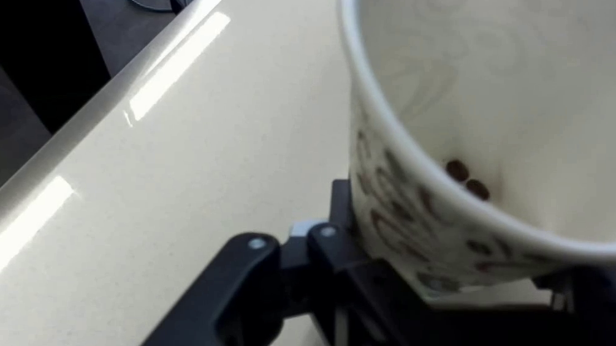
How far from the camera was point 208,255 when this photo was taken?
17.4 cm

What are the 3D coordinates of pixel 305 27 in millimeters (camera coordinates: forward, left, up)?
(228, 1, 74)

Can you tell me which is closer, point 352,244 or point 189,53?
point 352,244

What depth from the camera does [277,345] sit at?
163mm

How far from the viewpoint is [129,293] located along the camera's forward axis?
165mm

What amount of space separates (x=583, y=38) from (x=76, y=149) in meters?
0.181

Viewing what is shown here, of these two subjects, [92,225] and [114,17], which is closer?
[92,225]

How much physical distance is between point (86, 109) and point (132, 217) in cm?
9.5

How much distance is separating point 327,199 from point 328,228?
65 millimetres

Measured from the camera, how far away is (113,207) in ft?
0.582

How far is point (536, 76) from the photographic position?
0.128 meters

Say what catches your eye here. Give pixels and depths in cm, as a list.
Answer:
- held cup (538, 97): 13.0 cm

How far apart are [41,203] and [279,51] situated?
11.8cm

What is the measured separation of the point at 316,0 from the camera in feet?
0.779

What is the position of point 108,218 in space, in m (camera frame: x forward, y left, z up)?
(0.175, 0.074, -0.017)

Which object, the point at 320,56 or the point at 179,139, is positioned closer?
the point at 179,139

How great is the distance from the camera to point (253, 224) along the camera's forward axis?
0.594 feet

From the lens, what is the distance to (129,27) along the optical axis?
48.72 inches
